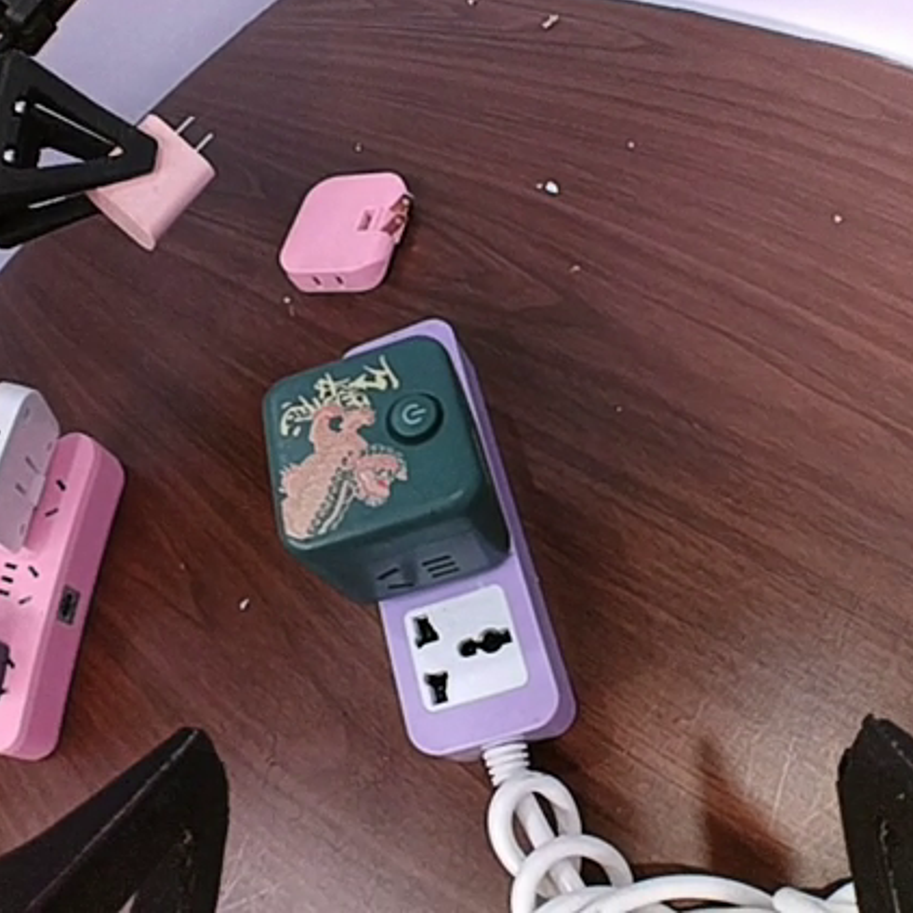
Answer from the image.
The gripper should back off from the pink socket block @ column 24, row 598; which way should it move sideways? right
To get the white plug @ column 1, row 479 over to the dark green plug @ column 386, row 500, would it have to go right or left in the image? right
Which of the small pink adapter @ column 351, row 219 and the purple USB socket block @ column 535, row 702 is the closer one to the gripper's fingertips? purple USB socket block
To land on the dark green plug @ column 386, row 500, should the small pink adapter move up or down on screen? down
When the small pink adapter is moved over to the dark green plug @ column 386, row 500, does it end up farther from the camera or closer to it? closer
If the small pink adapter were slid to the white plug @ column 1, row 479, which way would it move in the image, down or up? down
